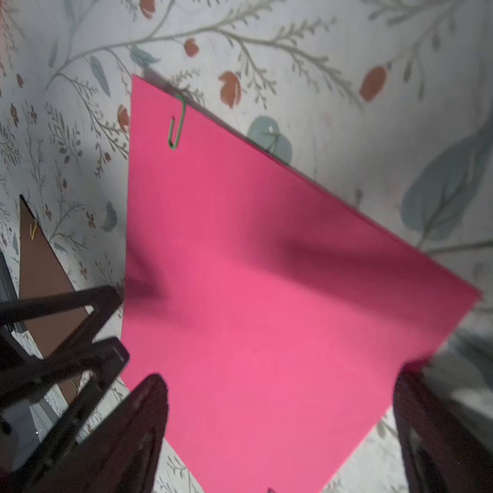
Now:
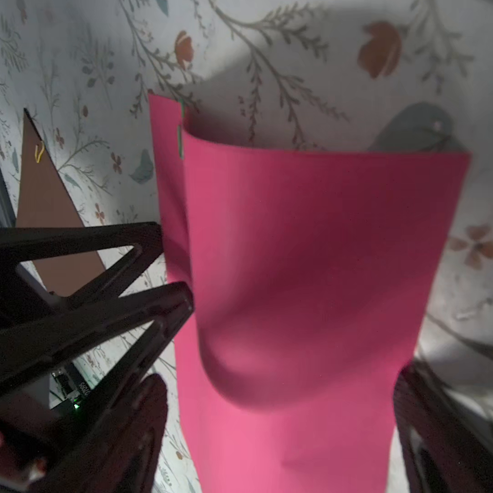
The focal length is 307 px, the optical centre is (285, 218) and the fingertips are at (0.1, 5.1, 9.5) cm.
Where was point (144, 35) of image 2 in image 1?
[98, 114]
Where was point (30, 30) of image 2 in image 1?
[21, 130]
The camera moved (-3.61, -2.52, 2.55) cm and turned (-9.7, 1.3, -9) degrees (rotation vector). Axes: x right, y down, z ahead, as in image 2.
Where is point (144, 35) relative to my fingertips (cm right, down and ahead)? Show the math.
Match in image 1: (98, 114)
Lens distortion: small
Without the rotation = (98, 114) rotated by (9.7, -1.3, 9) degrees = (96, 17)
Shift in x = 96 - 144 = -48 px
Pixels from centre = 96 - 285 = -189 px
Depth = (focal length · move right - pixels from centre · move ahead) / shift = (307 · (-3.61) - (-189) · 2.55) / (-48) = (-1108.27 - (-481.95)) / (-48) = -626.32 / (-48) = 13.0 cm
Right of the camera ≈ -6.0 cm
Down from the camera ≈ -7.2 cm
From the fingertips = (right, down, depth) - fingertips = (-6.0, -7.2, 13.0) - (0.1, 5.1, 9.5) = (-6.1, -12.3, 3.5) cm
Between the fingers? no
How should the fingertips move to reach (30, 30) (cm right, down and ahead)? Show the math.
Match in image 1: (21, 130)
Lens distortion: small
Without the rotation = (21, 130) rotated by (9.7, -1.3, 9) degrees = (10, 21)
Shift in x = 10 - 30 = -20 px
Pixels from centre = 10 - 285 = -275 px
Depth = (focal length · move right - pixels from centre · move ahead) / shift = (307 · (-3.61) - (-275) · 2.55) / (-20) = (-1108.27 - (-701.25)) / (-20) = -407.02 / (-20) = 20.4 cm
Right of the camera ≈ -17.0 cm
Down from the camera ≈ -11.7 cm
From the fingertips = (right, down, depth) - fingertips = (-17.0, -11.7, 20.4) - (0.1, 5.1, 9.5) = (-17.1, -16.8, 10.9) cm
Between the fingers? no
